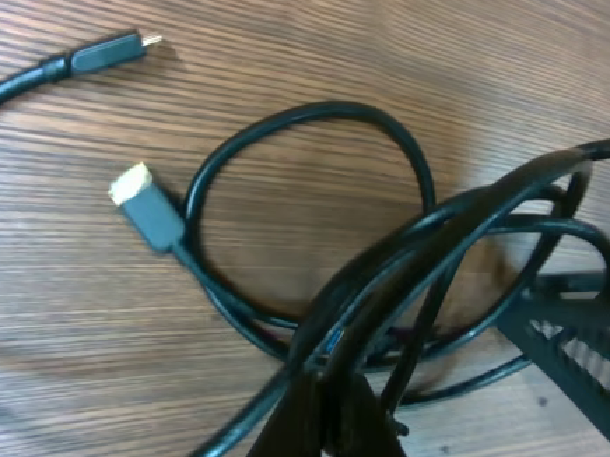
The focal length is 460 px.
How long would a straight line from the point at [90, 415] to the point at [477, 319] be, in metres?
approx. 0.166 metres

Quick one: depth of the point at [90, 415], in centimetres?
approx. 15.5 centimetres

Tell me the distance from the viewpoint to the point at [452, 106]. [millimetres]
approx. 203 millimetres

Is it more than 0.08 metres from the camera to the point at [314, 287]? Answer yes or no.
yes

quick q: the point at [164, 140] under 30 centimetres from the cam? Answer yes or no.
yes

